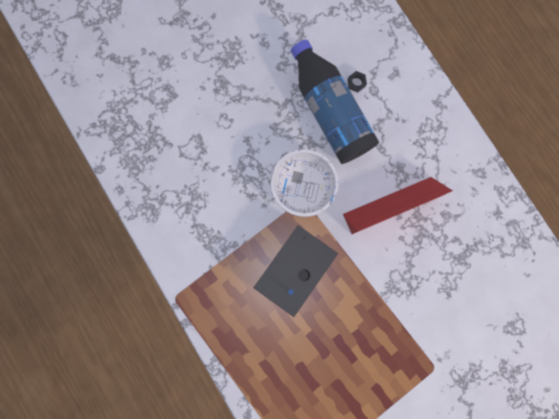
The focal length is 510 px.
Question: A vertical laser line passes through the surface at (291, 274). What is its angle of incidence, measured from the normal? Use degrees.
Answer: 0°

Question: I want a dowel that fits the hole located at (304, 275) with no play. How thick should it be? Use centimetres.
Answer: 1.6 centimetres

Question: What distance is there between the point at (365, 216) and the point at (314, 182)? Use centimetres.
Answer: 8.8 centimetres

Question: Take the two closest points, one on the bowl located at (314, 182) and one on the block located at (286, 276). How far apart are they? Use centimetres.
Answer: 1.3 centimetres

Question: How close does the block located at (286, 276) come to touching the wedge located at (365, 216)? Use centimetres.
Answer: 3.9 centimetres

